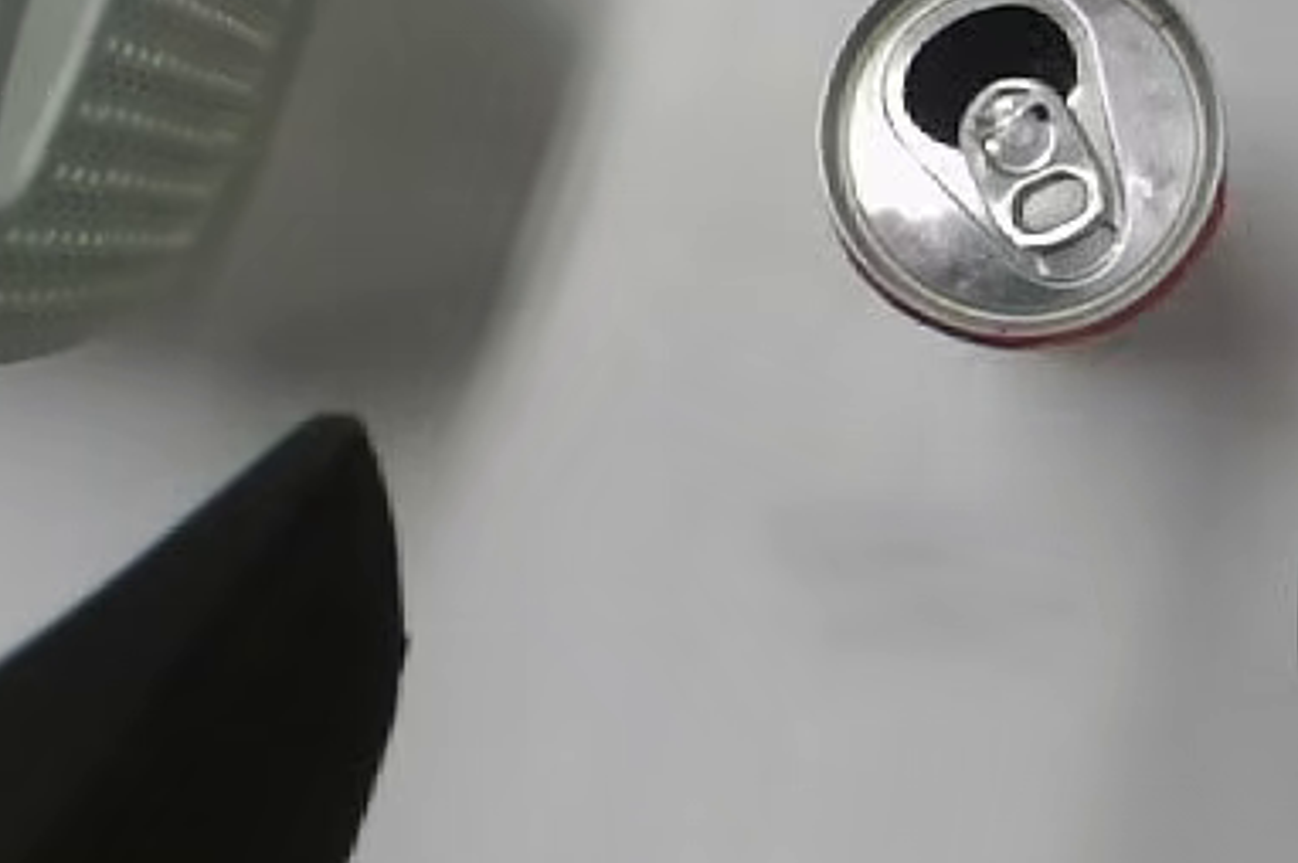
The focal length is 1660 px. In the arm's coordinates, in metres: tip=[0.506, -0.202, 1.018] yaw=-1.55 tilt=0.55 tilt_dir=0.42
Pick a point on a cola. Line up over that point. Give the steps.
Cola: at (1021, 141)
Spot straight below the gripper: (1094, 403)
Error right in the image ≈ 0.002 m
Error up in the image ≈ 0.039 m
Image right, in the arm's axes = (cos(yaw), sin(yaw)) = (cos(-1.55), sin(-1.55)) = (0.021, -1.000)
Image up, in the arm's axes = (-sin(yaw), cos(yaw)) = (1.000, 0.021)
Move = error right × image right + error up × image up = 0.002 × (0.021, -1.000) + 0.039 × (1.000, 0.021) = (0.039, -0.001) m
Target = tip + move = (0.506, -0.202) + (0.039, -0.001) = (0.545, -0.203) m
Distance to move = √(0.039² + (-0.001)²) = 0.039 m
Lined up already (within 0.02 m)? 0.039 ≥ 0.02, so no
